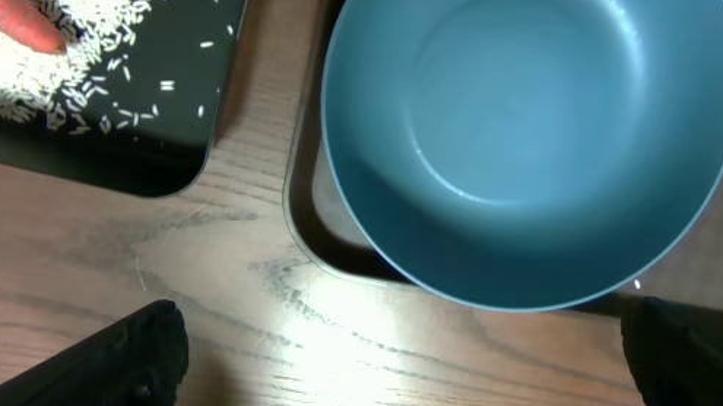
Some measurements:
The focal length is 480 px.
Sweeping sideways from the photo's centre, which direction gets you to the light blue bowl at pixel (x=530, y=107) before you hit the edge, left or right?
right
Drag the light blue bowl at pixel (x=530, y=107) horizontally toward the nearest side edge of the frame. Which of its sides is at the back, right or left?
left
